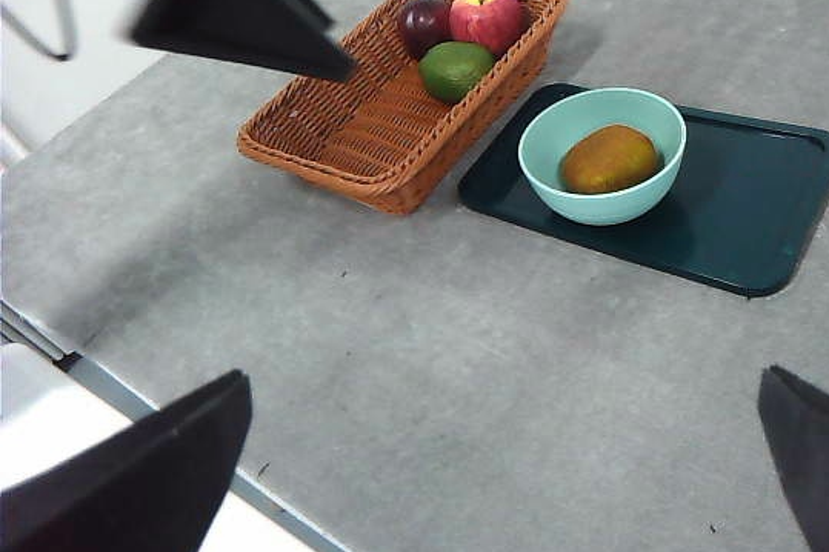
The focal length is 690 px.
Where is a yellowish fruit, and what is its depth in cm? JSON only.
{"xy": [611, 159], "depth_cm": 49.8}
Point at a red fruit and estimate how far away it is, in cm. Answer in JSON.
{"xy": [488, 16], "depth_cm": 62.3}
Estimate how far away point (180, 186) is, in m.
0.67
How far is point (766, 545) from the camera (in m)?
0.35
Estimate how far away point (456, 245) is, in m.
0.54
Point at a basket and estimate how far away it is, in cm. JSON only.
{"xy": [392, 111], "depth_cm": 66.4}
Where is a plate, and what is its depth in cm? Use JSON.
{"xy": [739, 203], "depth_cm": 50.0}
